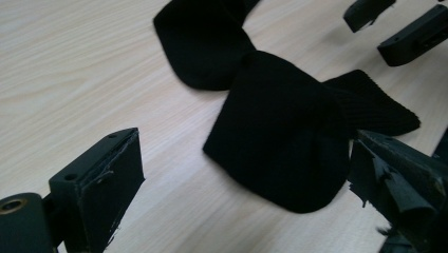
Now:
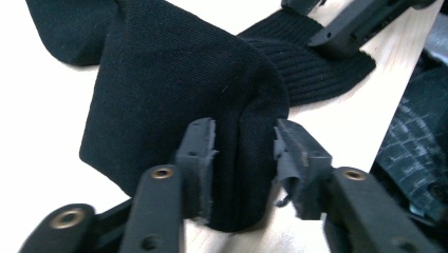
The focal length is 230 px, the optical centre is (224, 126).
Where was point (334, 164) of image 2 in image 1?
hidden
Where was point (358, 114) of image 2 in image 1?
hidden
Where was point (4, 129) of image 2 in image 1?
[149, 122]
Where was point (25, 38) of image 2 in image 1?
[159, 64]
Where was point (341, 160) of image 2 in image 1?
hidden
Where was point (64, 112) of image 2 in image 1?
[188, 117]
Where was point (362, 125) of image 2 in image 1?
hidden
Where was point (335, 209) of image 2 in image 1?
on the gripper
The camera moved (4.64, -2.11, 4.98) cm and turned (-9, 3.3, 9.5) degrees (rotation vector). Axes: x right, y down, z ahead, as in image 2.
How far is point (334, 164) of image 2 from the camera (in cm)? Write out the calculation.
Same point in image 1: hidden, so can't triangulate
Depth by eye ≈ 11.4 cm
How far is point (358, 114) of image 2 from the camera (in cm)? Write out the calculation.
Same point in image 1: hidden, so can't triangulate
Depth by eye ≈ 12.8 cm
